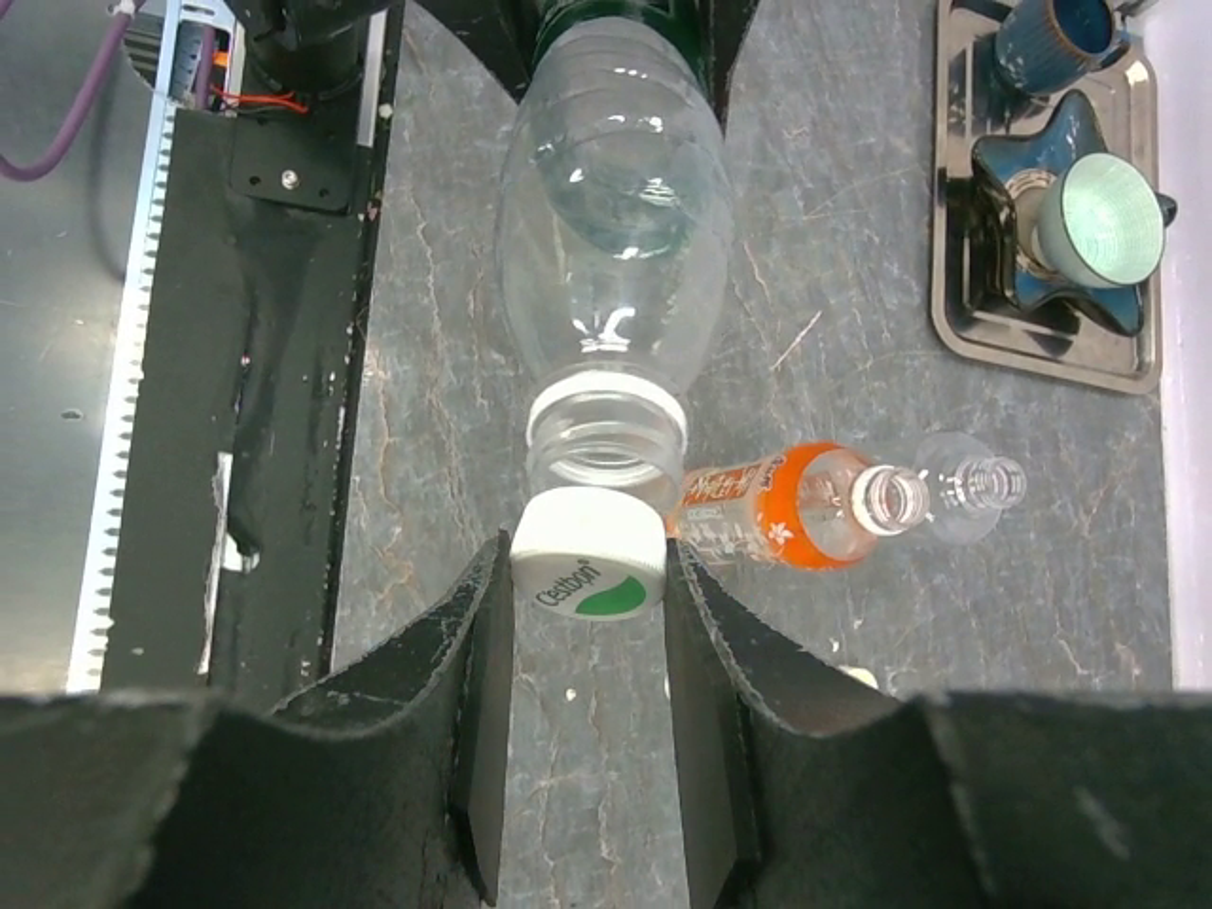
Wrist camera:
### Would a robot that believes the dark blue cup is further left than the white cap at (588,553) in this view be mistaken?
yes

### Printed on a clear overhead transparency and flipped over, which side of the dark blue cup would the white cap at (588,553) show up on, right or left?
right

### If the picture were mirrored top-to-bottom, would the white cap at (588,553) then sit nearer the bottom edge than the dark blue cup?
no

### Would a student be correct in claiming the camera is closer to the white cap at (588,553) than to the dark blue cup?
yes

